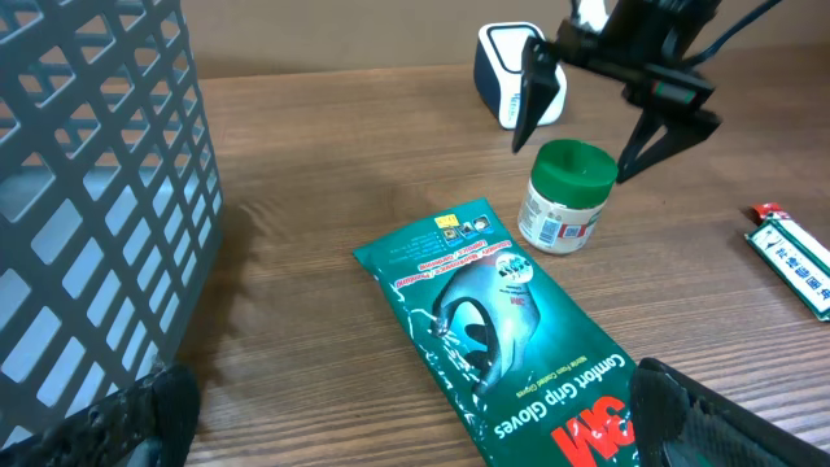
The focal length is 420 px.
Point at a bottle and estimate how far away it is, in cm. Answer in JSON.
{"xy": [575, 167], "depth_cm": 34.3}
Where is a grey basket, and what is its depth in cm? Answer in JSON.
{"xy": [110, 193], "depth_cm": 19.3}
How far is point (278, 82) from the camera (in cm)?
58.8
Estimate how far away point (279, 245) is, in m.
0.379
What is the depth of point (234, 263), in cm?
36.2
